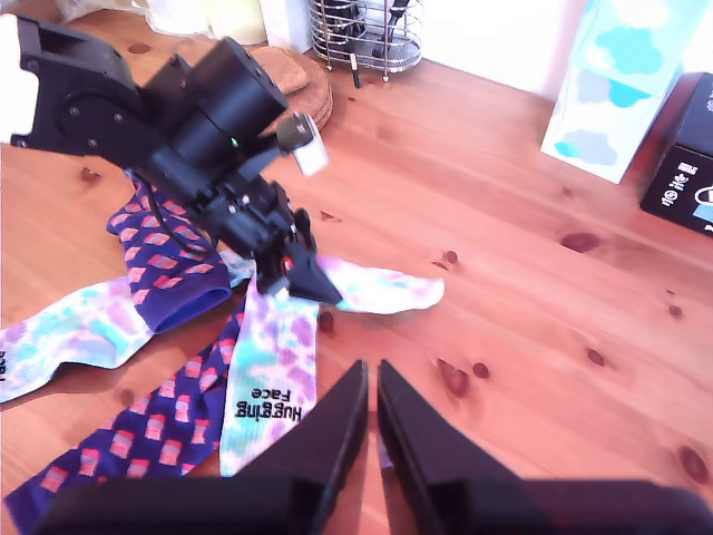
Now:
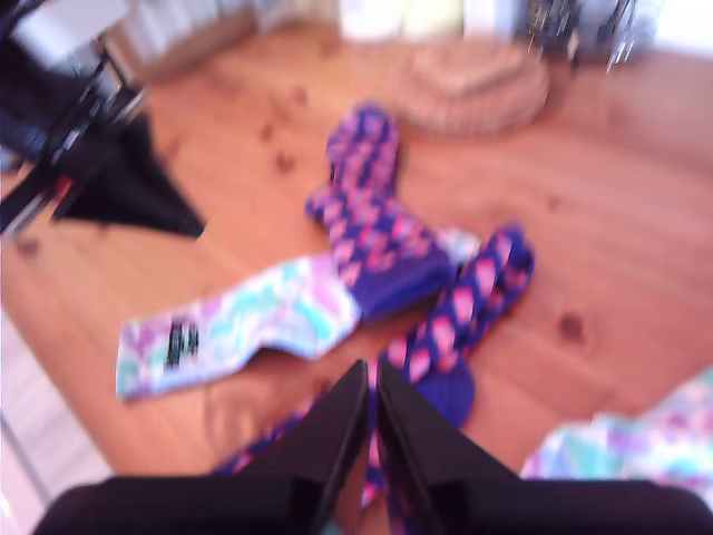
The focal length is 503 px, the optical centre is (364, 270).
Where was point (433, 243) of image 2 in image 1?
[217, 264]
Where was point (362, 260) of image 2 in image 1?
[151, 283]
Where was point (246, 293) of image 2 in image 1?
[48, 317]
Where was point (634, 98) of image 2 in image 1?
[400, 116]
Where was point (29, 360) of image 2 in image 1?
out of view
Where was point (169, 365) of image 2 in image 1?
out of view
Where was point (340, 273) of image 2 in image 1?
[132, 295]
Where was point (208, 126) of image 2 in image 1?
hidden
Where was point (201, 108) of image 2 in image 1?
hidden
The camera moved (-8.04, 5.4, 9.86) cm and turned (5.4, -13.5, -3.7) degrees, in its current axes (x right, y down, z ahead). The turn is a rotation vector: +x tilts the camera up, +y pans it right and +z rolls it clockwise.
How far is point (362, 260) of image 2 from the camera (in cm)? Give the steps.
Match in image 1: (151, 283)
Lens distortion: small
With the camera's turn undone = (151, 283) rotated by (-5.4, 13.5, 3.7) degrees = (278, 319)
Disparity in x = 278 − 362 = -84 px
Pixels from centre = 278 − 364 = -86 px
Depth = (focal length × move right − pixels from centre × move ahead) ÷ disparity = (503 × (-8.04) − (-86) × 9.86) ÷ (-84) = (-4044.12 − (-847.96)) ÷ (-84) = -3196.16 ÷ (-84) = 38.0 cm
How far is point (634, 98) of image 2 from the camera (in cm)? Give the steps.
Match in image 1: (400, 116)
Lens distortion: small
With the camera's turn undone = (400, 116) rotated by (-5.4, 13.5, 3.7) degrees = (530, 167)
Disparity in x = 530 − 634 = -104 px
Pixels from centre = 530 − 364 = 166 px
Depth = (focal length × move right − pixels from centre × move ahead) ÷ disparity = (503 × (-8.04) − 166 × 9.86) ÷ (-104) = (-4044.12 − 1636.76) ÷ (-104) = -5680.88 ÷ (-104) = 54.6 cm
